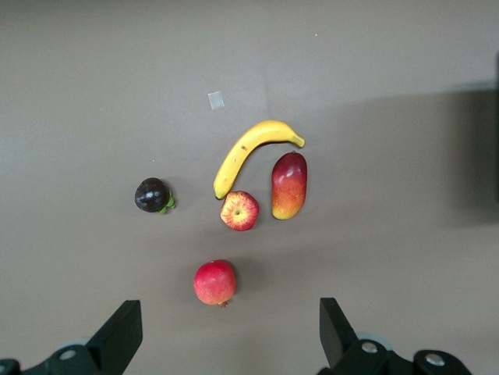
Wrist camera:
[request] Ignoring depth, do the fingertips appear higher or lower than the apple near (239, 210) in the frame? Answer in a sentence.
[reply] The fingertips are lower in the frame.
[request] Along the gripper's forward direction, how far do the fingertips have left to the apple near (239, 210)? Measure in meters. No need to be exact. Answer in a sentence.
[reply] Looking down the gripper's axis, the fingertips are behind the apple near (239, 210) by 0.36m.
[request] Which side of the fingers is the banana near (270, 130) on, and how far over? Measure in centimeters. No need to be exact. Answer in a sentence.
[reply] The side-to-side move that centers the gripper on the banana near (270, 130) is 4cm to the right.
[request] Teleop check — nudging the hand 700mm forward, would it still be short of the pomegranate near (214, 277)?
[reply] no
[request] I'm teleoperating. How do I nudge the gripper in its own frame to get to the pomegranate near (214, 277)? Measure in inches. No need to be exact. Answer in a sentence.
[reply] The TCP reaches the pomegranate near (214, 277) after a tool-frame translation of 2in to the left, 5in down and 14in forward.
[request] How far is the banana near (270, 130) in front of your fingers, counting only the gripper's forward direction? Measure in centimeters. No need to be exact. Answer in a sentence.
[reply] In the pointing direction, the distance still to close between the jaws and the banana near (270, 130) is 38cm.
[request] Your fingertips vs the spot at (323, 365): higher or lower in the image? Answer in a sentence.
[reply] In the image, the fingertips appear higher than the spot at (323, 365).
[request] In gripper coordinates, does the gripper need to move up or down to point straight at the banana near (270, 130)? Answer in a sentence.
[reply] In gripper coordinates, the vertical direction toward the banana near (270, 130) is up.
